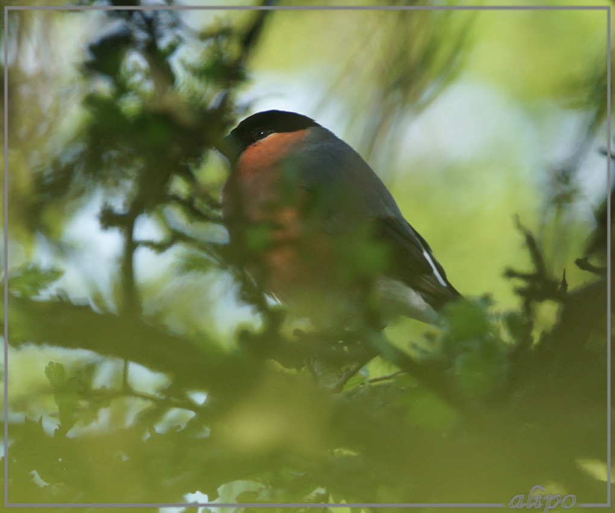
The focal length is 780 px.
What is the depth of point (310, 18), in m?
0.405
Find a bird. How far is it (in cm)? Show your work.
Position in the image: (324, 228)
Opposite edges: (228, 134), (436, 324)
Apparent span = √((436 - 228)² + (324 - 134)²) = 282 px
Physical span ≈ 11.3 cm
Distance from the camera = focal length × physical span / apparent span = 780 × 11.3 / 282 = 31.3 cm
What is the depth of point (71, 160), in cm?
32.4
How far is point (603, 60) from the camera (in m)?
0.390
